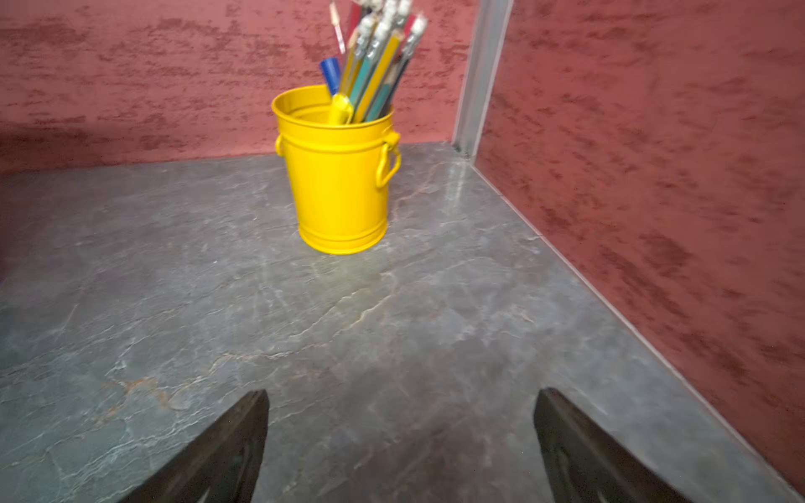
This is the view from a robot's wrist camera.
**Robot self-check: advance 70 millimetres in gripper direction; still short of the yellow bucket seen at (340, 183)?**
Yes.

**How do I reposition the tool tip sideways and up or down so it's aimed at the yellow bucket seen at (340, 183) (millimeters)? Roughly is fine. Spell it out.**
Left: forty-seven millimetres, up: thirty millimetres.

